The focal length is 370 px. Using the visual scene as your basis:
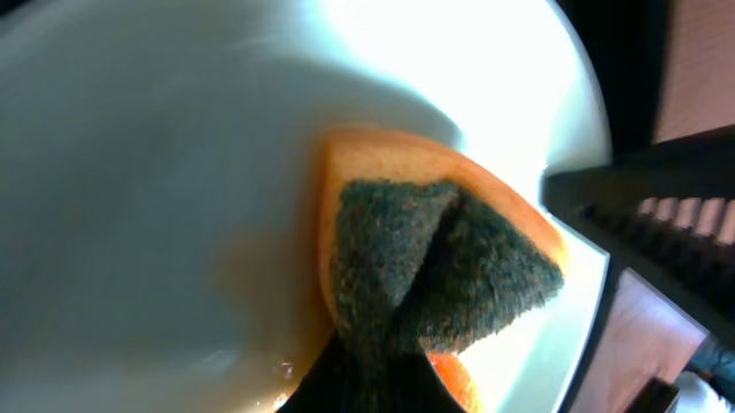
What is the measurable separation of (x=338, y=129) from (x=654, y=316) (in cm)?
32.0

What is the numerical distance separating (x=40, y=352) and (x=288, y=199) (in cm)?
5.0

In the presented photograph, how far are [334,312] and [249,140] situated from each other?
0.04 metres

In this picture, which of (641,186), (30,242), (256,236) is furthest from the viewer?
(641,186)

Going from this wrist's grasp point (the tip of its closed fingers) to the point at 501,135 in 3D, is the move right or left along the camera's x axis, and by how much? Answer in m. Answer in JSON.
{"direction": "right", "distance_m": 0.043}

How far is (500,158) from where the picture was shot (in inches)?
4.89

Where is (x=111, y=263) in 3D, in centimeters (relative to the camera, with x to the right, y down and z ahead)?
(-4.5, 1.0, 6.4)

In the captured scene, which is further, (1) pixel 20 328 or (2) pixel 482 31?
(2) pixel 482 31

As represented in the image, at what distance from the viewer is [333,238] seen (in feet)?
0.27

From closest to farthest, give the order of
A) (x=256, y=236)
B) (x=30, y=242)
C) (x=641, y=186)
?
(x=30, y=242) < (x=256, y=236) < (x=641, y=186)

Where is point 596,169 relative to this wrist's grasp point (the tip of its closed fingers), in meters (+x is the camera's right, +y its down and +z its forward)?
(0.071, -0.046, 0.020)

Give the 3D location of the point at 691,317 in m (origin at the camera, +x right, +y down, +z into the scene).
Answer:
(0.087, 0.030, 0.100)

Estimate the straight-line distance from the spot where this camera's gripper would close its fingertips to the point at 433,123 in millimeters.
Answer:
60

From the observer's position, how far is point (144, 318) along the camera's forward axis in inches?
2.73

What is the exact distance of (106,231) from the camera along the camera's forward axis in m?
0.06

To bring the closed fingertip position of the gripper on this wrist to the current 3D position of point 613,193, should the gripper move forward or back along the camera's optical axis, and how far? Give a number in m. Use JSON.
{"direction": "forward", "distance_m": 0.018}

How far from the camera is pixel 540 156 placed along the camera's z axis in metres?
0.13

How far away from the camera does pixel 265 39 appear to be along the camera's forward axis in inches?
2.76

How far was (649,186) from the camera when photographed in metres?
0.10

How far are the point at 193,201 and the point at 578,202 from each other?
11.6 centimetres

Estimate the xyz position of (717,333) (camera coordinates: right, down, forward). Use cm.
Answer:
(8.9, 3.3, 9.6)

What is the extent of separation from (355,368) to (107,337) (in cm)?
4.6

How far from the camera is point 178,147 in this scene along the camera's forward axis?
0.217ft

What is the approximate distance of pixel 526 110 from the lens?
119 mm

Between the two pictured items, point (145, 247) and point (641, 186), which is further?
point (641, 186)

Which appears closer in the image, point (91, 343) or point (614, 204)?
point (91, 343)

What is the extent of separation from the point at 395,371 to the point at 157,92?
0.06m
